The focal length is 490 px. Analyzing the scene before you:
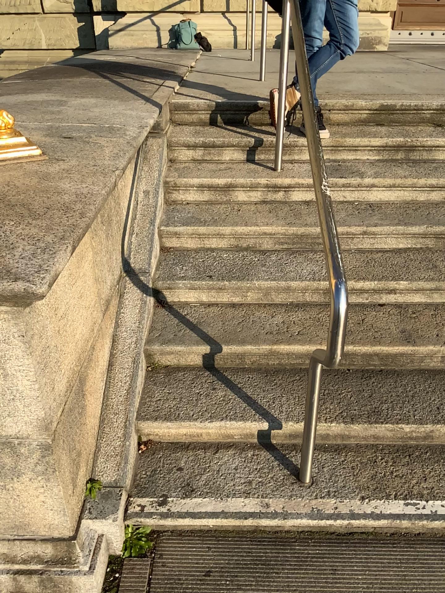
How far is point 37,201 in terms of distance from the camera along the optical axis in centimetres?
134

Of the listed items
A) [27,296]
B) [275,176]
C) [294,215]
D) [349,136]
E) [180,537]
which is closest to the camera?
[27,296]

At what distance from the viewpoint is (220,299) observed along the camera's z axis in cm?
223

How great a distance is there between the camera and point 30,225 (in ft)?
3.90

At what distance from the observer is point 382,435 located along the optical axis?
188 centimetres

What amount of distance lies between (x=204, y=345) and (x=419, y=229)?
1.24m

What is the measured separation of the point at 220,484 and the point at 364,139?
2182mm

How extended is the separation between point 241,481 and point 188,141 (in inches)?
80.0

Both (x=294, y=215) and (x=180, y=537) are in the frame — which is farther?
(x=294, y=215)

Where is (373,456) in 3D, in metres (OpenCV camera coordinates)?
(0.58, 0.64, 1.88)

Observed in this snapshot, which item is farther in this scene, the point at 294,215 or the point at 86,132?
the point at 294,215

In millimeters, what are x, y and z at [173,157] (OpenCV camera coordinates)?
(-275, -764, 2830)

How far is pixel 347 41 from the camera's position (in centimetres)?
253

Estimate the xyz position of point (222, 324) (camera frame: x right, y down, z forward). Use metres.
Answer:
(0.00, 0.15, 2.20)

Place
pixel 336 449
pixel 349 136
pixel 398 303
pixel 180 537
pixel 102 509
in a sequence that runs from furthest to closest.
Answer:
pixel 349 136 → pixel 398 303 → pixel 336 449 → pixel 180 537 → pixel 102 509

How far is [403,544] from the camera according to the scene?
1682 mm

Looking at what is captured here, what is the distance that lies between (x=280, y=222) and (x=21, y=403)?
1.66 metres

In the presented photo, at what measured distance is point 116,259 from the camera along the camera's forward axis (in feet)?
6.23

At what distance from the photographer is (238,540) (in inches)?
67.8

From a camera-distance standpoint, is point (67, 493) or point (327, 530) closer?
point (67, 493)

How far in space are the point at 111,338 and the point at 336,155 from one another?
171 centimetres

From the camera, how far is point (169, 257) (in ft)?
7.77

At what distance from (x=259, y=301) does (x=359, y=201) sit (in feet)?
2.72
